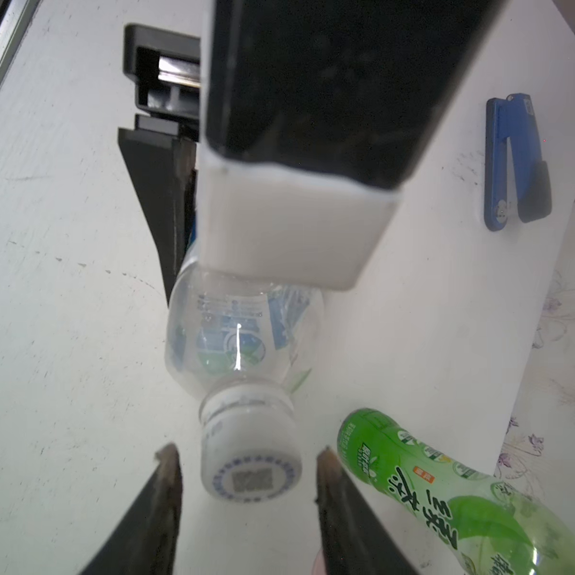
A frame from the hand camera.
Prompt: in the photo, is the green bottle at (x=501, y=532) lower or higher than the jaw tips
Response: lower

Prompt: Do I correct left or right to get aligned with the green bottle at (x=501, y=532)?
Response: right

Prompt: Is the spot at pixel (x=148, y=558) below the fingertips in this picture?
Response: yes

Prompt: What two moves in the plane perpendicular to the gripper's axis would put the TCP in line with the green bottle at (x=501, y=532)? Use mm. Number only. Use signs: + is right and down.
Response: (171, 146)

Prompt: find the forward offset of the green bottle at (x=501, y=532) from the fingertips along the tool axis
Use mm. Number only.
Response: 63

